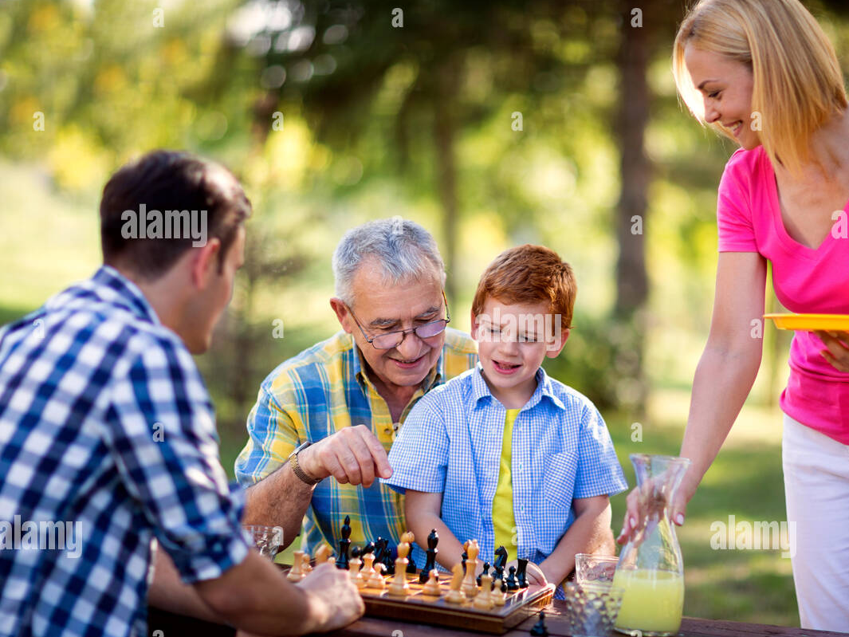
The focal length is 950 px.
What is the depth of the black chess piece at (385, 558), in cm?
264.1
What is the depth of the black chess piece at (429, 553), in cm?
251.6
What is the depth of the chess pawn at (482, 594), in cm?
225.2
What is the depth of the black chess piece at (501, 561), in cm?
251.4
